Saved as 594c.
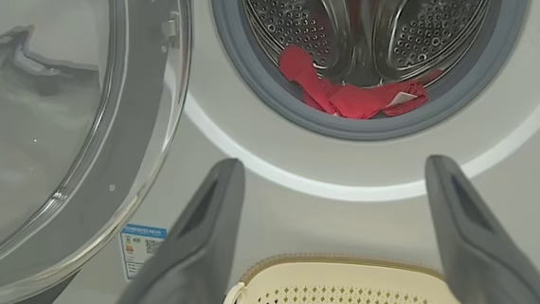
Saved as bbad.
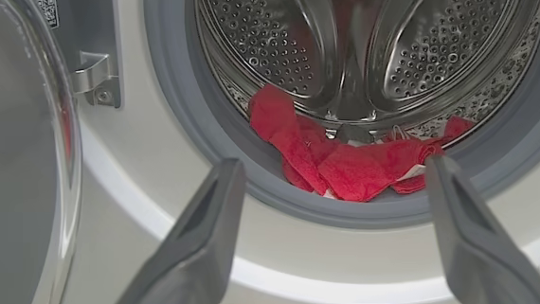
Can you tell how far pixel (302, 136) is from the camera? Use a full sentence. Seen from the camera, pixel (302, 136) lies at a depth of 39.1 cm.
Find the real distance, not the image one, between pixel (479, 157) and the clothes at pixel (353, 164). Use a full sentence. Going straight from pixel (479, 157) to the clothes at pixel (353, 164) covers 9.1 cm.
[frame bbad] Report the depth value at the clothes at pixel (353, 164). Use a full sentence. By my estimate, the clothes at pixel (353, 164) are 35.4 cm from the camera.
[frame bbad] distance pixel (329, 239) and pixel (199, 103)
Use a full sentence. The distance of pixel (329, 239) from pixel (199, 103) is about 13.7 cm.
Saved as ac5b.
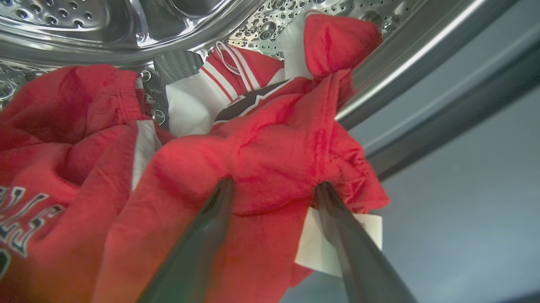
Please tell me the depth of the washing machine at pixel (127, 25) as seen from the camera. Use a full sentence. By my estimate, the washing machine at pixel (127, 25) is 21.6 cm from the camera.
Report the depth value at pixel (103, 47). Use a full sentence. Pixel (103, 47) sits 22.1 cm from the camera.
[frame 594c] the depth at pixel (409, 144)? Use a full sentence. The z-distance from the camera to pixel (409, 144) is 47.2 cm.
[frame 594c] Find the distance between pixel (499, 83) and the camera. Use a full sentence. The z-distance from the camera to pixel (499, 83) is 42.4 cm.
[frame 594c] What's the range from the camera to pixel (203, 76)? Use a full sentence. From the lens, pixel (203, 76) is about 44.9 cm away.
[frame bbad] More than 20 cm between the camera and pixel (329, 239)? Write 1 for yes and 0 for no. 1
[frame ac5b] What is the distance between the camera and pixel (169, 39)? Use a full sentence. The distance from the camera to pixel (169, 39) is 23.6 cm.
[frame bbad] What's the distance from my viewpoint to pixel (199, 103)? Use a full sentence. The distance between the camera and pixel (199, 103) comes out to 33.1 cm.
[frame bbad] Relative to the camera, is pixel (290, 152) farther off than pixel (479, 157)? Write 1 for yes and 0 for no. 1
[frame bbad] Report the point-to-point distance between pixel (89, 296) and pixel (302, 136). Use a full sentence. The segment joining pixel (89, 296) and pixel (302, 136) has a length of 19.9 cm.
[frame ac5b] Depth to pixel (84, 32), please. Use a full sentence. Along the camera's viewing axis, pixel (84, 32) is 20.7 cm out.
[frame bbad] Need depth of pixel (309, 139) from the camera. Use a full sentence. The distance from the camera to pixel (309, 139) is 39.0 cm.
